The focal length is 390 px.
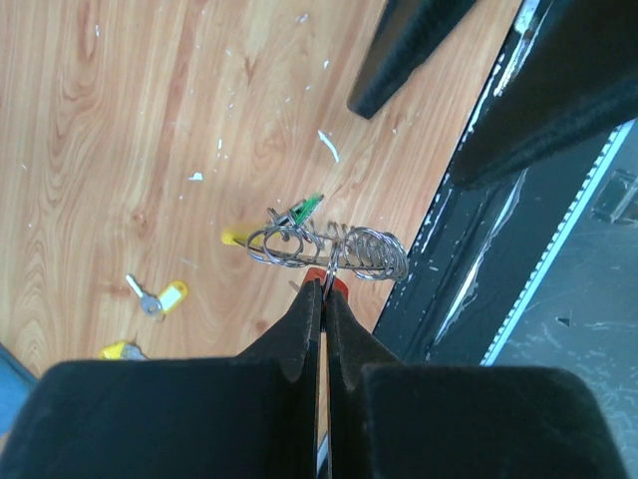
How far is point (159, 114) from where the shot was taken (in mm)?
378

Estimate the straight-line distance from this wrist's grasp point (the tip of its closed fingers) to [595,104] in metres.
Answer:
0.10

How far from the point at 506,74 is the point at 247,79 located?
0.23m

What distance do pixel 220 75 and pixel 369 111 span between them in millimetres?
326

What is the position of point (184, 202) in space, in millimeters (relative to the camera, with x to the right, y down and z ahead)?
(-145, -42, 401)

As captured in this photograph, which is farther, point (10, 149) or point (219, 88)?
point (10, 149)

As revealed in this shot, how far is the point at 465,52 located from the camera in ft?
1.10

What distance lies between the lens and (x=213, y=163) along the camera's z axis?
0.39 meters

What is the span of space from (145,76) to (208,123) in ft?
0.24

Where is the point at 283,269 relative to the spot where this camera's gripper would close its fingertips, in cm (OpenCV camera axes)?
(-4.3, 1.0, 26.1)

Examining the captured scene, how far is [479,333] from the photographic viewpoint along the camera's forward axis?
404 mm

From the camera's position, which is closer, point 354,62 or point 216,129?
point 354,62

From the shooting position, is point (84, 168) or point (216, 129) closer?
point (216, 129)

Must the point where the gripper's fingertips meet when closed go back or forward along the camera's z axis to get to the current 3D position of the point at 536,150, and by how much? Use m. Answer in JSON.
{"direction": "back", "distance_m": 0.073}

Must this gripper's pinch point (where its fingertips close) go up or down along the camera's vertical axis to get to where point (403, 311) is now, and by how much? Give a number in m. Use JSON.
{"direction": "down", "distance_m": 0.054}

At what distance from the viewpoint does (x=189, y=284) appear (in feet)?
1.41

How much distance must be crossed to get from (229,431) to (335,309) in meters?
0.08

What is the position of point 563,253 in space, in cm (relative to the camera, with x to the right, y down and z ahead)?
(23.0, 1.1, 37.2)

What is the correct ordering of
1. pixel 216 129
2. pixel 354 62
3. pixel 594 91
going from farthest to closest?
pixel 216 129 → pixel 354 62 → pixel 594 91

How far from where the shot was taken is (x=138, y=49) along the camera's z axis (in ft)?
1.19

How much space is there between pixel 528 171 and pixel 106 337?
1.623ft

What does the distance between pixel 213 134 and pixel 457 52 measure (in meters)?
0.23

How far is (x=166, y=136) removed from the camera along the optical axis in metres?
0.38

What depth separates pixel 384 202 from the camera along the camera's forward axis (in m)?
0.38

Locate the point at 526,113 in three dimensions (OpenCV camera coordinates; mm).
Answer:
(41, -27, 79)

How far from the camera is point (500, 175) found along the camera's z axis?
8.5cm

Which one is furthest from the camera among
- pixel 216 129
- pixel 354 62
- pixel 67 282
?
pixel 67 282
